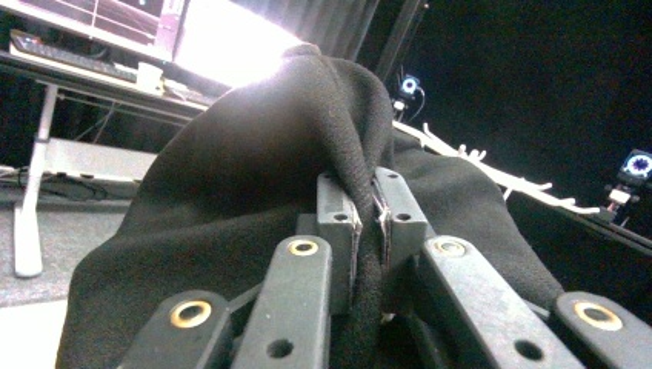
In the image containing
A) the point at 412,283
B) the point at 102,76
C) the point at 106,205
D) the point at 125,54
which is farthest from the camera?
the point at 106,205

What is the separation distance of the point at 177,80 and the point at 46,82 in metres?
0.712

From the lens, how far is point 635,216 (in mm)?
1101

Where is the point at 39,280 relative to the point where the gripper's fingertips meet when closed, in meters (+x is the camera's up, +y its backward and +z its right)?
(-0.341, -1.090, -1.052)

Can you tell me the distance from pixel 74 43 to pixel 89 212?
0.828 m

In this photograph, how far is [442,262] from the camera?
0.069 meters

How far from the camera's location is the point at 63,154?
4.680ft

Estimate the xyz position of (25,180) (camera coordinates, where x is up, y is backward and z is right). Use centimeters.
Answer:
(2.1, -165.3, -150.2)

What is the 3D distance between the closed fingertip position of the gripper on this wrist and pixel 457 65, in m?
1.996

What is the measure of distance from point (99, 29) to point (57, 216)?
0.891 metres

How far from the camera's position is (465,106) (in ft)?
5.955

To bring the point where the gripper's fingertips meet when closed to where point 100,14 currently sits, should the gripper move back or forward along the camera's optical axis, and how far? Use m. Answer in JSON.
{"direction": "forward", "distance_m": 1.155}

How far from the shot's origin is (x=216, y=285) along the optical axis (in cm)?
10.5

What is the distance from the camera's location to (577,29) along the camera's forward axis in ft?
5.001

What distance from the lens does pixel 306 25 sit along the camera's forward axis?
1911mm

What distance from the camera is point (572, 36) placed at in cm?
152.8

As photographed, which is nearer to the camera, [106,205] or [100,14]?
[100,14]

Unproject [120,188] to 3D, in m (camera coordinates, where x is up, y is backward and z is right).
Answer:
(-0.021, -2.018, -1.250)

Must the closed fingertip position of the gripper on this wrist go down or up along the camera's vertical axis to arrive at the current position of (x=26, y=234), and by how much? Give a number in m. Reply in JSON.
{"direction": "down", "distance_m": 0.191}

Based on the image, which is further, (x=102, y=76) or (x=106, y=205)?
(x=106, y=205)

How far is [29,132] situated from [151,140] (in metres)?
0.529

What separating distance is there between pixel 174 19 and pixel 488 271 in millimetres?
1683

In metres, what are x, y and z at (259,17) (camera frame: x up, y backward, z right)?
(0.827, -1.644, -0.332)

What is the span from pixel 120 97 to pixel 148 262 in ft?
3.461

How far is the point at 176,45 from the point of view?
4.792ft

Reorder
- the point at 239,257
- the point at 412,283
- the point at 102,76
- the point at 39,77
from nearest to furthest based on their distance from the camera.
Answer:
the point at 412,283 → the point at 239,257 → the point at 39,77 → the point at 102,76

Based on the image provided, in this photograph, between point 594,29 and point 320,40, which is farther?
point 320,40
